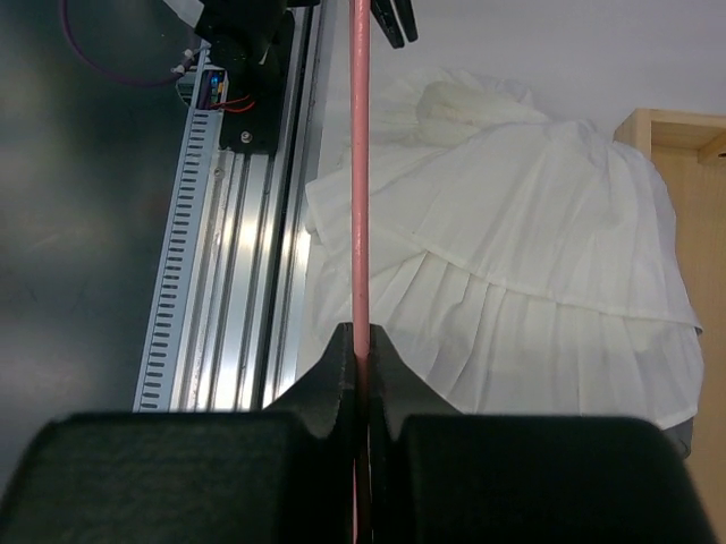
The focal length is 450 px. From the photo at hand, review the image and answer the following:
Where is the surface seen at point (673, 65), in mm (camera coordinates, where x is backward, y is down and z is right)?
(-543, -262, 378)

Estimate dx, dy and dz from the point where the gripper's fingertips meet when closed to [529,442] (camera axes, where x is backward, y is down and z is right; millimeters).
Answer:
(117, -7, 14)

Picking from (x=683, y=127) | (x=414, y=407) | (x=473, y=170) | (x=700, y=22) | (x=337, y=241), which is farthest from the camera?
(x=700, y=22)

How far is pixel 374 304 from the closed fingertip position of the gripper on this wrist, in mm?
213

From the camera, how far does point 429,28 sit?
1.860ft

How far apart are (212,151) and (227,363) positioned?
257mm

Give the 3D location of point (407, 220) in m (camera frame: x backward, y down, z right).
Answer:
(-0.366, -0.046, 0.033)

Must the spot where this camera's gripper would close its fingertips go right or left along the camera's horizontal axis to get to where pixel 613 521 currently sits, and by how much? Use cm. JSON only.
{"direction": "right", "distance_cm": 1.8}

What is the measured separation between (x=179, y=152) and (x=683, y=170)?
23.58 inches

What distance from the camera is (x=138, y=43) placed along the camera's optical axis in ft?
1.900

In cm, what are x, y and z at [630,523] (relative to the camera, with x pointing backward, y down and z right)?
(-2.9, 1.6, 1.8)

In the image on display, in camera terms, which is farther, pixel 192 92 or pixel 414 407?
pixel 192 92

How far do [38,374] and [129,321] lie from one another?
116 millimetres

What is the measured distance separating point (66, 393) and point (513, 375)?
47.4 centimetres

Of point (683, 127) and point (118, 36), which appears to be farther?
point (118, 36)

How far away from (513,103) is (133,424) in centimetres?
51.0

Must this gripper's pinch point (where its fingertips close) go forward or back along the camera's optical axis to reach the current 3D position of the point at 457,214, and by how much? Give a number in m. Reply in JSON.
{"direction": "forward", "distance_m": 0.208}

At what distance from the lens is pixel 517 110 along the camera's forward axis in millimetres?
467

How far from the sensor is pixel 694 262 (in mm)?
487

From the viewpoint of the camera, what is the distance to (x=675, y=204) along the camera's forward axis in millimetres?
501

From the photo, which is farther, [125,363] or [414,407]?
[125,363]

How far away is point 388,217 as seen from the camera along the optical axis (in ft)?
1.220

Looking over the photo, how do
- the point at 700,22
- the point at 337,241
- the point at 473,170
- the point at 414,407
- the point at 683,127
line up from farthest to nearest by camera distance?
1. the point at 700,22
2. the point at 683,127
3. the point at 337,241
4. the point at 473,170
5. the point at 414,407

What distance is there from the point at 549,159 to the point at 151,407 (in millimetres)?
463

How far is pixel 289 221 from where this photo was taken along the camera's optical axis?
522 mm

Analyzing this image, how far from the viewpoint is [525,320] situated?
0.336m

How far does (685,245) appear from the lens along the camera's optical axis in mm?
491
